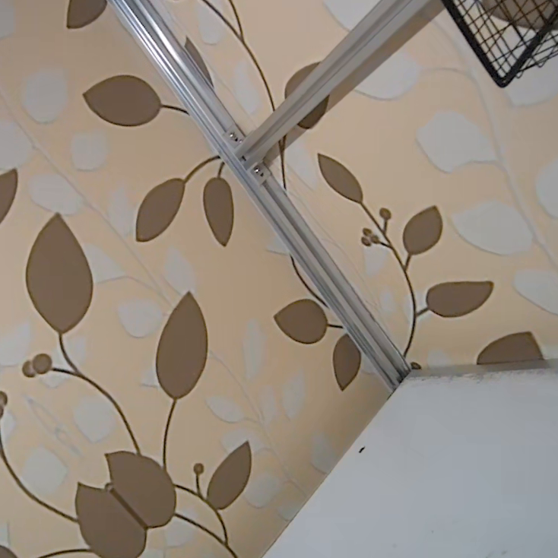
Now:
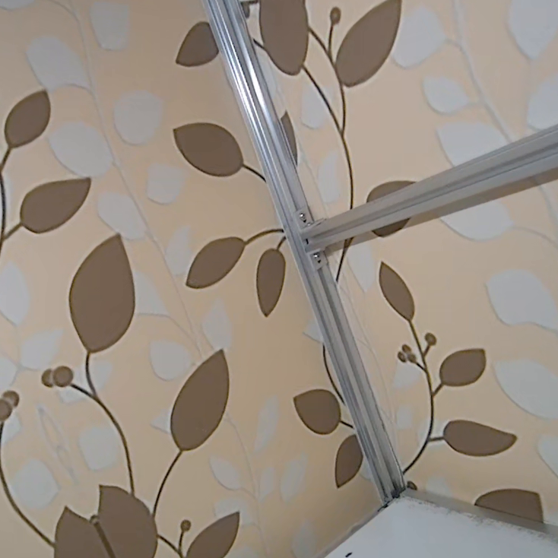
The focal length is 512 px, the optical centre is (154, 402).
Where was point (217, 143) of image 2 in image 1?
[129, 92]
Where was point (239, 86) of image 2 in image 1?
[135, 28]
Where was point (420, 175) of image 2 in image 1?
[323, 52]
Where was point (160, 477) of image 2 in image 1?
[161, 430]
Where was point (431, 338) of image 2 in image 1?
[385, 213]
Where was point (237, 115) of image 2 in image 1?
[142, 58]
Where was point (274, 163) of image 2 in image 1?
[191, 93]
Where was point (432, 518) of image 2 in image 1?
[436, 389]
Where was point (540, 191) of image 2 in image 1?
[435, 24]
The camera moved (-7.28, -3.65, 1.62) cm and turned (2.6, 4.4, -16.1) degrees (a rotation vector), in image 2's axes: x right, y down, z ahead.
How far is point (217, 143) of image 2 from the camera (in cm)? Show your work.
Same point in image 1: (129, 92)
Lens distortion: small, but non-square pixels can throw off triangulation
Depth ≈ 76.6 cm
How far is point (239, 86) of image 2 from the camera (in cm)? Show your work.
Same point in image 1: (135, 28)
Lens distortion: small, but non-square pixels can throw off triangulation
Depth ≈ 76.5 cm
